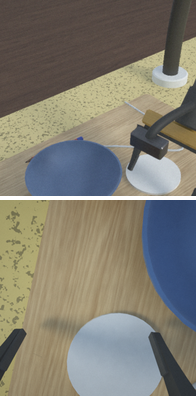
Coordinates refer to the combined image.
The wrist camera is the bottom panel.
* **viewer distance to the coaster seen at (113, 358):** 4 inches
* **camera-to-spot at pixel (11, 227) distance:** 4 inches
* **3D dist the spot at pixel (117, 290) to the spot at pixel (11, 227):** 5 inches
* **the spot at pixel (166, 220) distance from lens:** 4 inches
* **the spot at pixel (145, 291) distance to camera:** 5 inches
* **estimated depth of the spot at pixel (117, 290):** 5 inches
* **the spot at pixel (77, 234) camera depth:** 4 inches
